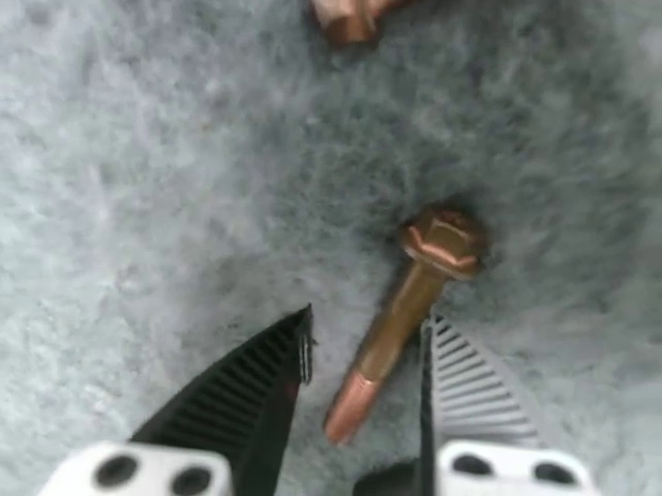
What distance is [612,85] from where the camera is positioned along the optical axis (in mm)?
97

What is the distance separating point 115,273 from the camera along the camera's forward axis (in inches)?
4.92

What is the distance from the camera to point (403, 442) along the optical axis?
14.0cm

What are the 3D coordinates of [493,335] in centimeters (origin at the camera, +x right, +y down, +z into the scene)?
(4.2, 2.3, 12.2)

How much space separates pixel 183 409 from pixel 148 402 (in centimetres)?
5.7

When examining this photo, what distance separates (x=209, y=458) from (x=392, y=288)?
6.1 centimetres

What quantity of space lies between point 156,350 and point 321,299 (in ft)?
0.167

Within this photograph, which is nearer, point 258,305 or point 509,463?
point 509,463

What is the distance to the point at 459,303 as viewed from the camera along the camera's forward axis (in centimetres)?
12.0

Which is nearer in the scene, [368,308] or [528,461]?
[528,461]

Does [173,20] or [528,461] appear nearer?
[528,461]

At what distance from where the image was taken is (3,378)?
0.142 meters

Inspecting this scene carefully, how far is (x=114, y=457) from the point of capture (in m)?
0.076

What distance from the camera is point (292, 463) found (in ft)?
0.485

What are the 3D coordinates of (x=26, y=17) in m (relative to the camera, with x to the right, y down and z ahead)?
(-0.067, -0.051, 0.101)

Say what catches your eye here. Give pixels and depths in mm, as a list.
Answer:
- bolt (399, 320): 118 mm

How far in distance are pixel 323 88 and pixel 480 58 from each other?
3.4 centimetres

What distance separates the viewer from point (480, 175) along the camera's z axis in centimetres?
10.6
